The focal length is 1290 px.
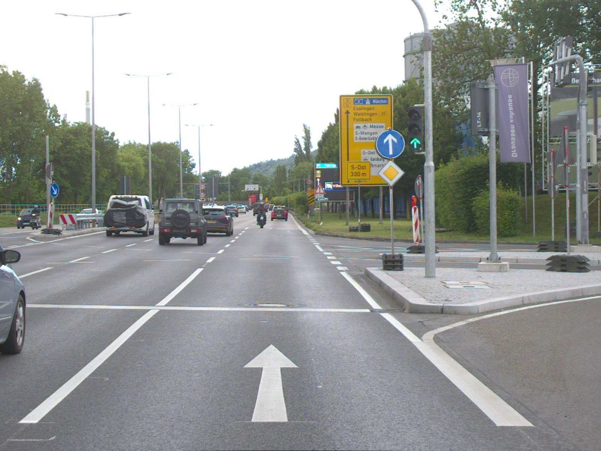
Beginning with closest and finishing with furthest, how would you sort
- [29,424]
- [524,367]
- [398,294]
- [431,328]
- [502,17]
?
1. [29,424]
2. [524,367]
3. [431,328]
4. [398,294]
5. [502,17]

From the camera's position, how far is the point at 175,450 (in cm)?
813

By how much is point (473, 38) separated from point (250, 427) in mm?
60334

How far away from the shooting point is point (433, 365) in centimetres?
1253

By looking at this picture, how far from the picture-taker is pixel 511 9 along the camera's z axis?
6725 cm

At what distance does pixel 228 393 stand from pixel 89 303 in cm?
922

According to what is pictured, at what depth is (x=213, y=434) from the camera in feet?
28.4

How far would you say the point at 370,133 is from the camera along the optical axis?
7823 cm

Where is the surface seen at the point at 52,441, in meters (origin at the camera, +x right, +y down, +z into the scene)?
(-1.63, 1.40, 8.41)

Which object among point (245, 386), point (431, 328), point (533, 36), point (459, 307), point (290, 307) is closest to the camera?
point (245, 386)

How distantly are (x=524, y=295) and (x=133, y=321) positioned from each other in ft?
22.5

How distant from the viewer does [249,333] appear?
608 inches

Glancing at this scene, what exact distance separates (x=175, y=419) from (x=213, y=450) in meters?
1.20

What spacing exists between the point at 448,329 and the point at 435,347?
6.59 feet

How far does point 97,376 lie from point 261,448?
3.53 meters

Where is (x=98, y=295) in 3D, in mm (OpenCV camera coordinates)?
(-3312, 1147, 21113)

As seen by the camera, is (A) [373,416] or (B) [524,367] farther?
(B) [524,367]

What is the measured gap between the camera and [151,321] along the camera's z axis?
16701mm

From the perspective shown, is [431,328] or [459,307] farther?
[459,307]

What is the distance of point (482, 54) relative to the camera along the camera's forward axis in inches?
2600

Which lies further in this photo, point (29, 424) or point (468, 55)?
point (468, 55)

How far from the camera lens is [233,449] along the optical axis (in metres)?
8.17

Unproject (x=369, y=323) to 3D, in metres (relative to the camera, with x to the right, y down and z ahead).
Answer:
(0.91, 1.28, 16.95)
